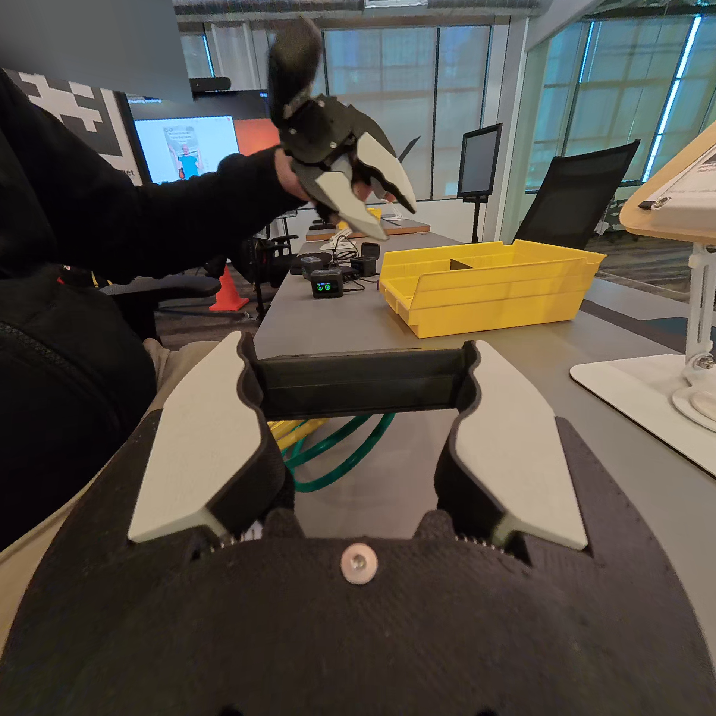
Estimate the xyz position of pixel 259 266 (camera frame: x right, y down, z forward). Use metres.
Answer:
(-0.739, -0.689, 2.260)

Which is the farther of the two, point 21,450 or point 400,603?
point 21,450

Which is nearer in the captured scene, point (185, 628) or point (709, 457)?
point (185, 628)

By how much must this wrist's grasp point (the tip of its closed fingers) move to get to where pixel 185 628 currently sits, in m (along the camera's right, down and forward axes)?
(-0.025, 0.048, -0.101)

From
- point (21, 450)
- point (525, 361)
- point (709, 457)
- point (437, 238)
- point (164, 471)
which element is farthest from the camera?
point (437, 238)

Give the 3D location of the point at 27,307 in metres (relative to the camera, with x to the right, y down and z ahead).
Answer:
(-0.246, -0.038, 0.224)

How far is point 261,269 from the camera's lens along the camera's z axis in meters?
2.27

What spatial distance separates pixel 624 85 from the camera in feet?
13.75

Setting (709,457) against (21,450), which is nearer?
(21,450)

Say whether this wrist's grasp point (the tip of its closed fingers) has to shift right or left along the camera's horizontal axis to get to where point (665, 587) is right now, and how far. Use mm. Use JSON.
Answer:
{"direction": "right", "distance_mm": 51}

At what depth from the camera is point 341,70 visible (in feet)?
13.14

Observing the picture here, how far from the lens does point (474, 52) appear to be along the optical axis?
4.04 m

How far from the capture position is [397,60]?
4004 millimetres

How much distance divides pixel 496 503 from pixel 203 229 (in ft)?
1.61

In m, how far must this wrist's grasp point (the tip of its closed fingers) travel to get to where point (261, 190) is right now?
0.35

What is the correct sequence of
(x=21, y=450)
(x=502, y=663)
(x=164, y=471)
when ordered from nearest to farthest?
(x=502, y=663), (x=164, y=471), (x=21, y=450)

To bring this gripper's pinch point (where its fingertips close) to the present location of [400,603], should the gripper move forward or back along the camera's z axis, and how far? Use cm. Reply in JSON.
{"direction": "back", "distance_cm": 9.8}

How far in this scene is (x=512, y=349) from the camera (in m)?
0.42

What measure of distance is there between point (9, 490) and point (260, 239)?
2.25 meters

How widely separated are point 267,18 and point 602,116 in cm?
465.3

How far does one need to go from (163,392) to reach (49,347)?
5.51 inches

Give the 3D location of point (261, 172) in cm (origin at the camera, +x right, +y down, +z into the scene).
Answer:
(-12.3, -23.7, 38.5)

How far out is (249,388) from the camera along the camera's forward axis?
0.320 feet

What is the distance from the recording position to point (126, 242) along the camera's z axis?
40.7 cm

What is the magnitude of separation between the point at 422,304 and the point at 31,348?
1.300ft

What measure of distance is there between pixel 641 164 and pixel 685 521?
6671mm

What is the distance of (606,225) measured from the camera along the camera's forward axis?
4475 mm
